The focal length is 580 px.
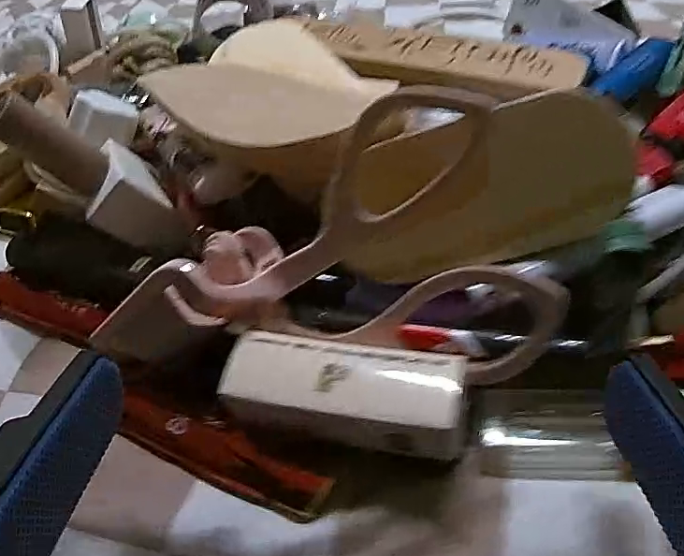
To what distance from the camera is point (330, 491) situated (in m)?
0.138

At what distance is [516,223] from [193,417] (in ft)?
0.325

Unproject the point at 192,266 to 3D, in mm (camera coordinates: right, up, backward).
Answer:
(-36, 2, -136)

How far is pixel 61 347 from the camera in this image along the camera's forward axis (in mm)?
185

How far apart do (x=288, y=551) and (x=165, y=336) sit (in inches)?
2.49

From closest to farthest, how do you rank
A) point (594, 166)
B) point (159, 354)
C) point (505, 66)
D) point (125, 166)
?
1. point (594, 166)
2. point (159, 354)
3. point (125, 166)
4. point (505, 66)

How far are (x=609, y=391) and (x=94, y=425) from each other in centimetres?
10.1

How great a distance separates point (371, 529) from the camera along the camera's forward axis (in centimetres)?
13.0

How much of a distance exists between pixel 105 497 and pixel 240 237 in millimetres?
84

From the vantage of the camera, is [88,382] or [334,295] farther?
[334,295]

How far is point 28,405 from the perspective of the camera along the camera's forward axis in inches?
6.55

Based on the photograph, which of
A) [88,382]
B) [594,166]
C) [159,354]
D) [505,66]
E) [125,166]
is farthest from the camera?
[505,66]

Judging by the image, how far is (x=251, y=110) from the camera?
174mm

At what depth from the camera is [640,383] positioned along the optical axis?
0.096 metres

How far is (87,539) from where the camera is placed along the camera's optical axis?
13.3cm

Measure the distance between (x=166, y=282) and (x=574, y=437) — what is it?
110 mm

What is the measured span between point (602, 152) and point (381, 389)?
7.8 centimetres

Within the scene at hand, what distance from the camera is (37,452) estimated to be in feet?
0.263

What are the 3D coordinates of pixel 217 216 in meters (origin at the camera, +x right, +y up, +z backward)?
(-0.041, 0.019, -0.186)

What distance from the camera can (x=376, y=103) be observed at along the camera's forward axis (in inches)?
5.00

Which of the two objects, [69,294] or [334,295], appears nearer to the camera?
[334,295]

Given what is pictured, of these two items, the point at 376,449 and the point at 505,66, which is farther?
the point at 505,66

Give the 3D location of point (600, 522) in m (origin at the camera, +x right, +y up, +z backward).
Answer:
(0.060, -0.060, -0.119)
